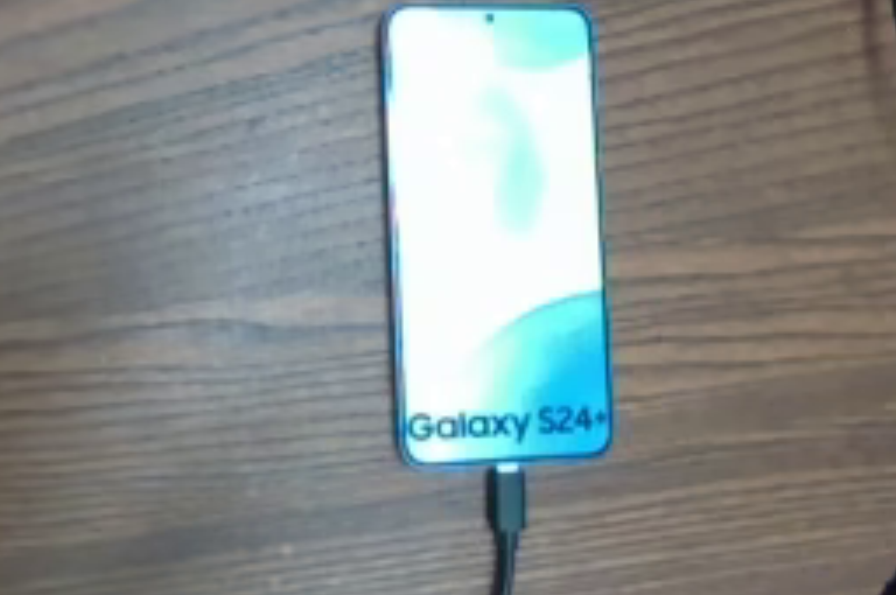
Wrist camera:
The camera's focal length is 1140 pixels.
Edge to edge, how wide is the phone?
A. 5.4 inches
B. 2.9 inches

B. 2.9 inches

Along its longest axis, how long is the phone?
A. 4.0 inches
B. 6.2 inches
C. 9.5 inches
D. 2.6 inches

B. 6.2 inches

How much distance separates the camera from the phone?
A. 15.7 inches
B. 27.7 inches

A. 15.7 inches

